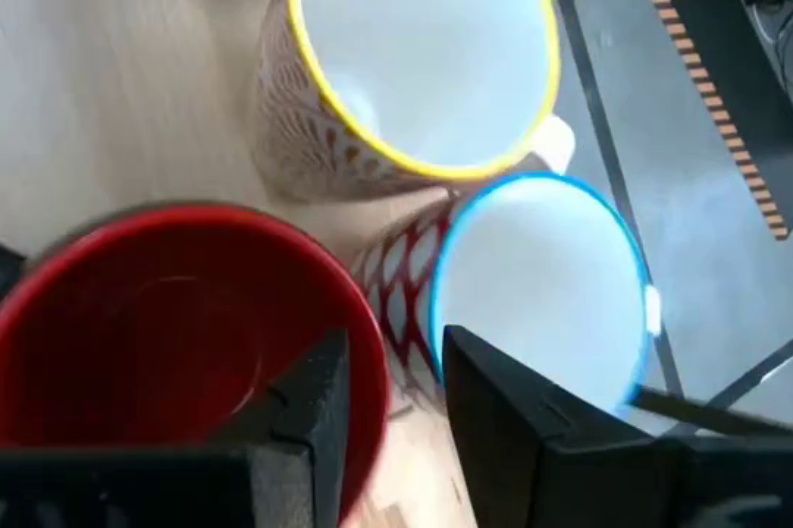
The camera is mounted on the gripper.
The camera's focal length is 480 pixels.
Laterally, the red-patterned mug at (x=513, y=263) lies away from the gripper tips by 3.5 centimeters to the right.
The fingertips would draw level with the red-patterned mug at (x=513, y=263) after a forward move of 3.5 centimeters.
